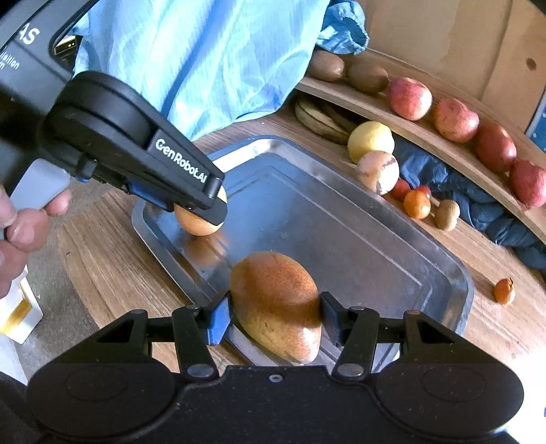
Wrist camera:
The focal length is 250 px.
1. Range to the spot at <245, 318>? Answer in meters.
0.124m
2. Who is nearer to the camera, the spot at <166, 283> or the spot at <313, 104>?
The spot at <166, 283>
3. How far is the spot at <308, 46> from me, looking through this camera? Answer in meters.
0.278m
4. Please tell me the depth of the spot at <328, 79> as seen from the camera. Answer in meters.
0.323m
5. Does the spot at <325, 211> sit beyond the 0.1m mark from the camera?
Yes
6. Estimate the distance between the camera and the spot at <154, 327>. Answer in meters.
0.081m
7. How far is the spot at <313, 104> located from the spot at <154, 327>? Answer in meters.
0.368m
